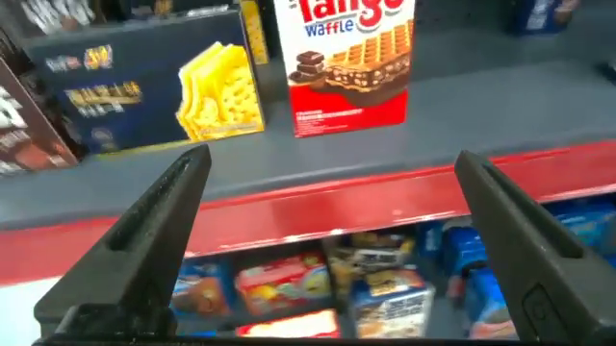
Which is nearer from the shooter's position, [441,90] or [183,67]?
[183,67]

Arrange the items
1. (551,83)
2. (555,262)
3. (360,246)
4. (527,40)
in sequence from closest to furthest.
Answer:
(555,262) → (551,83) → (527,40) → (360,246)

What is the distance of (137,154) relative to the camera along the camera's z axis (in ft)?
0.96

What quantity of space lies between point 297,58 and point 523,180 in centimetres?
19.3

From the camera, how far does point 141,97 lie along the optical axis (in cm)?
26.0

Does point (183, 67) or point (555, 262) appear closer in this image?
point (555, 262)

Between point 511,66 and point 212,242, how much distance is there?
14.06 inches

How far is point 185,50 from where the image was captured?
24.0 cm

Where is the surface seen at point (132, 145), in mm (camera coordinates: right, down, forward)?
(-162, -27, 289)

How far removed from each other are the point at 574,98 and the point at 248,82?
29.0 cm

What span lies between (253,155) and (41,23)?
317 millimetres

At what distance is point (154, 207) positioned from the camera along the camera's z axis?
92 mm

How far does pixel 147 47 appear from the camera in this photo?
0.776ft

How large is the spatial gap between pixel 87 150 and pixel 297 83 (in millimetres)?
218

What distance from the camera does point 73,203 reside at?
0.834 ft

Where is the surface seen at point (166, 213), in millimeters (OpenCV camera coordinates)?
(-40, 11, 89)

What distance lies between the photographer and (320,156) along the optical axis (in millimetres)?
257

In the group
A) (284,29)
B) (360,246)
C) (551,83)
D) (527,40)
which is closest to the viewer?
(284,29)

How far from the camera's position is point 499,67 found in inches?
13.65

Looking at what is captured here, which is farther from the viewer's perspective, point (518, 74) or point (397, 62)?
point (518, 74)

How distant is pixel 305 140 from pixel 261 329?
13.63 inches

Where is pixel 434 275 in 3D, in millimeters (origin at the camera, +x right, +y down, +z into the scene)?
(236, 187, 590)

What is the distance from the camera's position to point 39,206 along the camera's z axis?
255 millimetres
